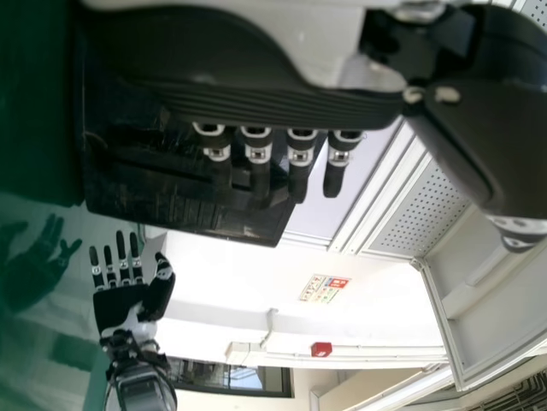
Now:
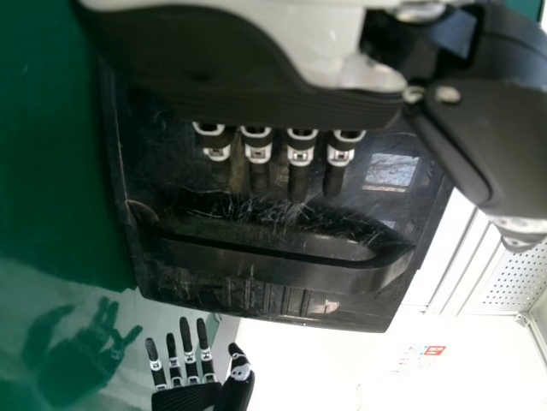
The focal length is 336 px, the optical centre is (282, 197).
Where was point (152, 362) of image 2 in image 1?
[94, 267]
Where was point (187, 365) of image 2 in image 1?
[121, 270]
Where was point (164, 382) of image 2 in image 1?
[103, 284]
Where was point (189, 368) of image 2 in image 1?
[122, 273]
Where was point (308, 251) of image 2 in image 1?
[218, 176]
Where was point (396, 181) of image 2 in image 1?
hidden
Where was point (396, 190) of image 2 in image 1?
hidden
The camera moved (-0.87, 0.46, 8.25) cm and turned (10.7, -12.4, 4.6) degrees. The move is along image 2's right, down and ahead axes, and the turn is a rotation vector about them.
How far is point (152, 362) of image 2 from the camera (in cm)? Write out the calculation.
Match in image 1: (94, 267)
Lens distortion: too large to triangulate
Depth by eye ~ 30.1 cm
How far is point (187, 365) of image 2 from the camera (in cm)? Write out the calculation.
Match in image 1: (121, 270)
Lens distortion: too large to triangulate
Depth by eye ~ 31.6 cm
